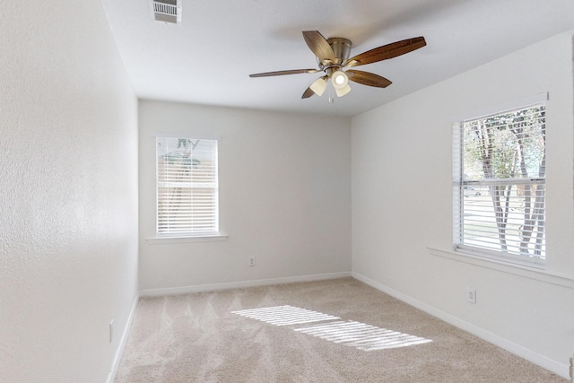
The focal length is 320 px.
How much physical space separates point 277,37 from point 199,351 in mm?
2526

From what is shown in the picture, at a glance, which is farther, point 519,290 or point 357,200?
point 357,200

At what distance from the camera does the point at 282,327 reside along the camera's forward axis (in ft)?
10.0

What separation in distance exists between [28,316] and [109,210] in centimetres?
129

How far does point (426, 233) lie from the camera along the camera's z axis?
3.50 meters

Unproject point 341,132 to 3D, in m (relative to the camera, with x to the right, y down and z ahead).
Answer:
(0.82, -0.89, 4.85)

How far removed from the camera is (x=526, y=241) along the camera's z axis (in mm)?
2582

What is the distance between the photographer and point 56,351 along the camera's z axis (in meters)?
1.19

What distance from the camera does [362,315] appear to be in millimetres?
3367

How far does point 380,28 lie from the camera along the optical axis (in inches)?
87.4

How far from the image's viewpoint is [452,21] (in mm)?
2123

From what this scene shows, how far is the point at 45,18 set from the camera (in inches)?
44.2

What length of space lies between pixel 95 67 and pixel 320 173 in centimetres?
336

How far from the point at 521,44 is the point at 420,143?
1.31 metres

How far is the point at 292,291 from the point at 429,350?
1.90 m

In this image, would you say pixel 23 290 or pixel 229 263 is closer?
pixel 23 290

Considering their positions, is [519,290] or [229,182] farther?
[229,182]

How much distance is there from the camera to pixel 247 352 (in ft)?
8.57

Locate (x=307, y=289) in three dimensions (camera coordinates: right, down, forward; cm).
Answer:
(27, 129, 426)

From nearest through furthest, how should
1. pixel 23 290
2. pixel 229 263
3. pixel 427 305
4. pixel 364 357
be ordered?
1. pixel 23 290
2. pixel 364 357
3. pixel 427 305
4. pixel 229 263

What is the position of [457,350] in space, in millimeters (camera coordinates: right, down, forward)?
(1403, 1304, 2641)

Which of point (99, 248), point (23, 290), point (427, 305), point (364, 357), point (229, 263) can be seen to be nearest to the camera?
point (23, 290)

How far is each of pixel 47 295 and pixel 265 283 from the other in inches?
137
